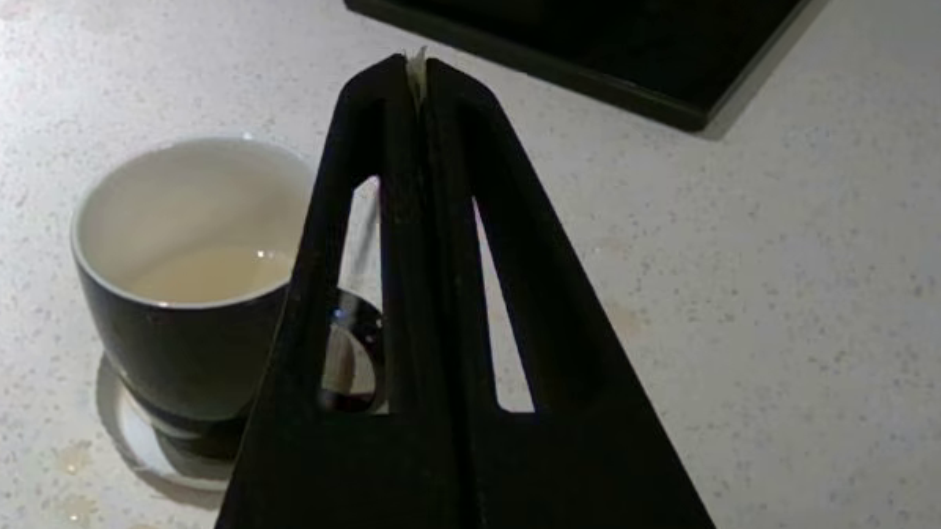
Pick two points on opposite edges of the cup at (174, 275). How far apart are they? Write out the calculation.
Actual span: about 10.1 cm
Edge pixels: (141, 407), (210, 137)
Span in the image = sqrt((210 - 141)^2 + (407 - 137)^2) = 279 px
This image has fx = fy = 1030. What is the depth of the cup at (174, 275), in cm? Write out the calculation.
Depth = focal length * actual span / span in the image = 1030 * 10.1 / 279 = 37.3 cm
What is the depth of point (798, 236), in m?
0.473
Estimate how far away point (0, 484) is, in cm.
38.6
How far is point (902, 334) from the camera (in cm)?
42.5
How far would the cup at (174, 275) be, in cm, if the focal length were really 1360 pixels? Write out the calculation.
Depth = focal length * actual span / span in the image = 1360 * 10.1 / 279 = 49.2 cm
